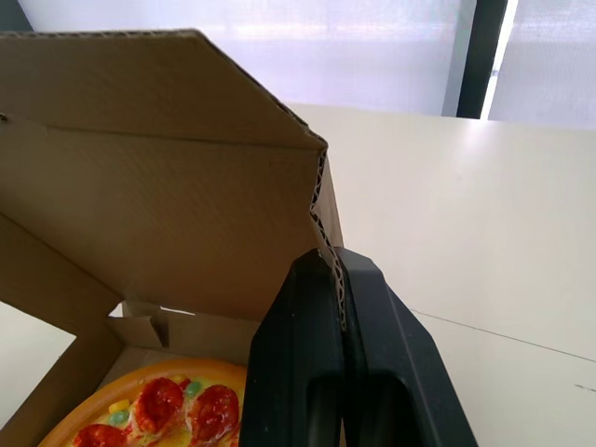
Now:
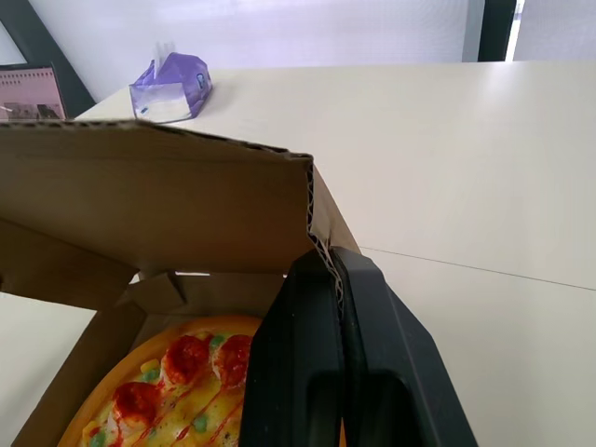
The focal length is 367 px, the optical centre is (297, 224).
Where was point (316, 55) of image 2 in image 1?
[305, 92]
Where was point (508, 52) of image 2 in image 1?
[484, 111]
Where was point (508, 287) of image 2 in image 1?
[475, 342]
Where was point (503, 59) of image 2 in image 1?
[478, 117]
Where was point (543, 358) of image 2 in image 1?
[504, 416]
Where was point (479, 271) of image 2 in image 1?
[448, 324]
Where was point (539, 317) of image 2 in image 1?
[502, 374]
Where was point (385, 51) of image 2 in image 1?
[370, 96]
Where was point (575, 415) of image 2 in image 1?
out of view
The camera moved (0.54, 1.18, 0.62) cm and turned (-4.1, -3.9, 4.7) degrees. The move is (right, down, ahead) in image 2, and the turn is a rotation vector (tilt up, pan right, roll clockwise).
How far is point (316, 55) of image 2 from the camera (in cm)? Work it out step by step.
Match in image 1: (305, 92)
Lens distortion: small
Corrected for the turn = (305, 92) rotated by (4.1, 3.9, -4.7) degrees = (318, 60)
Shift in y = 60 - 55 = 5 px, too small to triangulate
Estimated depth: about 89.0 cm
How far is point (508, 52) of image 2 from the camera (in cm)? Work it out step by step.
Match in image 1: (484, 111)
Lens distortion: small
Corrected for the turn = (484, 111) rotated by (4.1, 3.9, -4.7) degrees = (511, 59)
Shift in y = 59 - 52 = 7 px, too small to triangulate
Estimated depth: about 72.4 cm
